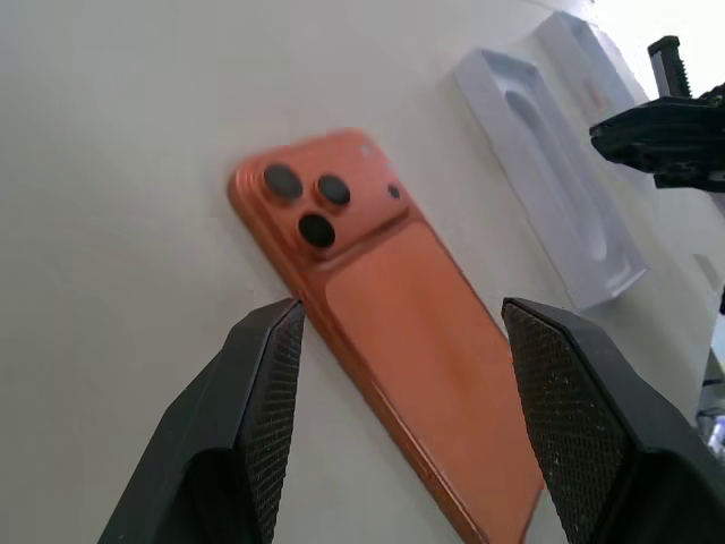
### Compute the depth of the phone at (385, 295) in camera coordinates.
roughly 0.170 m

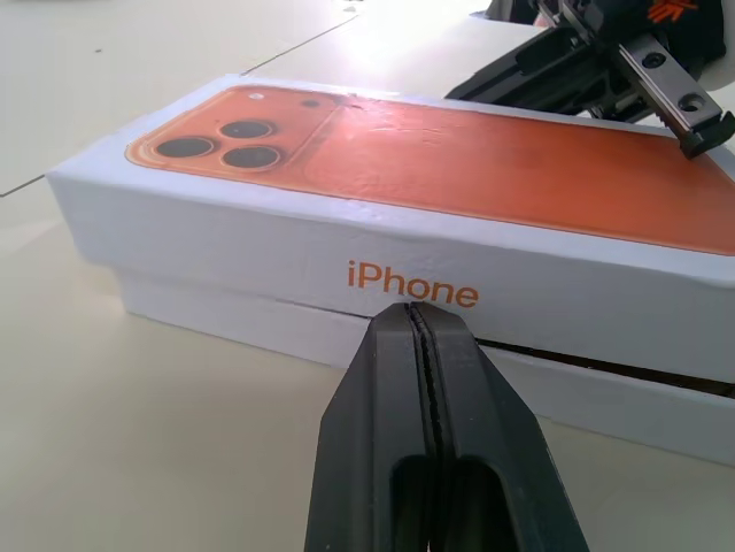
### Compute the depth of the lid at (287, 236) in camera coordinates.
roughly 0.098 m

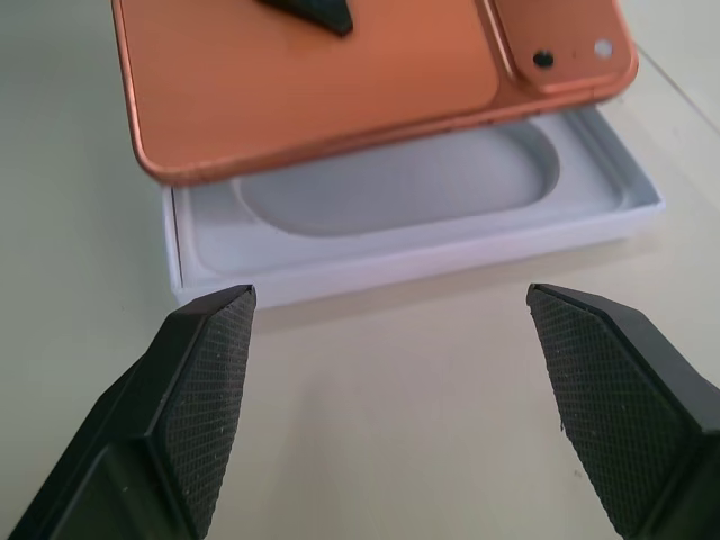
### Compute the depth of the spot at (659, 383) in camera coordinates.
roughly 0.062 m

